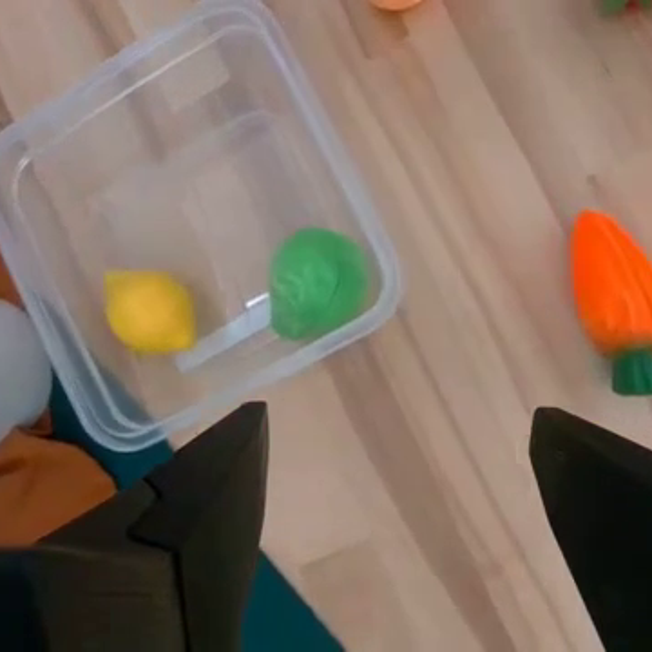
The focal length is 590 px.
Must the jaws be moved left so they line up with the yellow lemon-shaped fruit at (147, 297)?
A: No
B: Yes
B

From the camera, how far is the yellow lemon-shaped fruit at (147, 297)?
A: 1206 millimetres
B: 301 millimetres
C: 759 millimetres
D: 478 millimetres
B

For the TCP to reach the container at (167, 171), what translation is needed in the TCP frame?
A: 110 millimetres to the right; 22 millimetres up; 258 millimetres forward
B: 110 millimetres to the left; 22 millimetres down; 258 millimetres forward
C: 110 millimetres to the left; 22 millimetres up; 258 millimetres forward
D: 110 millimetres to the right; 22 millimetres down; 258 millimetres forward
C

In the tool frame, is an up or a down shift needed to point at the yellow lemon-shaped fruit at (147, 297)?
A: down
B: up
A

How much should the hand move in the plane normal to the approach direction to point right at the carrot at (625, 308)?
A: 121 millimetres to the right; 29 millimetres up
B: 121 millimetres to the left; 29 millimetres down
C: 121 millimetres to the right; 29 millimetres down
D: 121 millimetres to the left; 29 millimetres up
C

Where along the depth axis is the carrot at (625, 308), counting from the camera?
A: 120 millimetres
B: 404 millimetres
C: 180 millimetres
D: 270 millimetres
D

